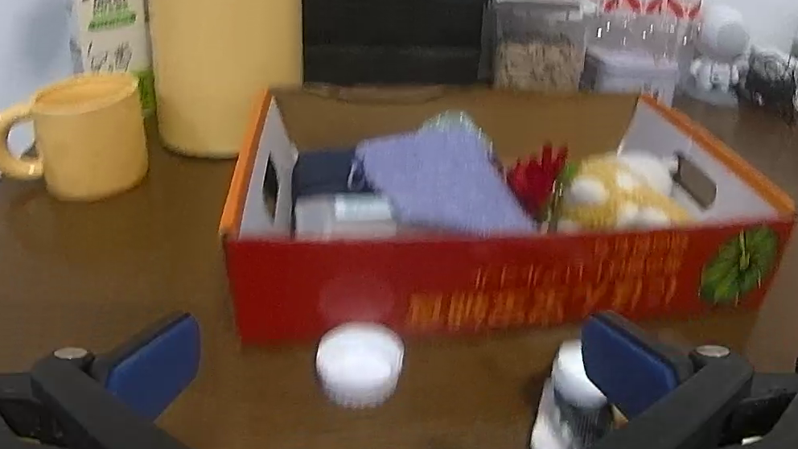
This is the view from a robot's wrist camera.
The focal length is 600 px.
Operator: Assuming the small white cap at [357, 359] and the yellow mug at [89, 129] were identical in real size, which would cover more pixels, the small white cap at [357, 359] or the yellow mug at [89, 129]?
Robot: the small white cap
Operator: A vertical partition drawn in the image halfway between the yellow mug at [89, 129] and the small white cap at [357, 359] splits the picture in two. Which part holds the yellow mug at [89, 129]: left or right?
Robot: left
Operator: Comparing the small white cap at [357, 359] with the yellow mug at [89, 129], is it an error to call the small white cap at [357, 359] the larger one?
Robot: yes
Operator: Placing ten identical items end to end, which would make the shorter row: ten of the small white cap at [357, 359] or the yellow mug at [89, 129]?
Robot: the small white cap
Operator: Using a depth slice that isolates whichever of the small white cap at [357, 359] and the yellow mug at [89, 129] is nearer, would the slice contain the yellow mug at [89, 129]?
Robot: no
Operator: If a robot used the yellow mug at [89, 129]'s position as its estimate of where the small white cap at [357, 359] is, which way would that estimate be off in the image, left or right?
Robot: left
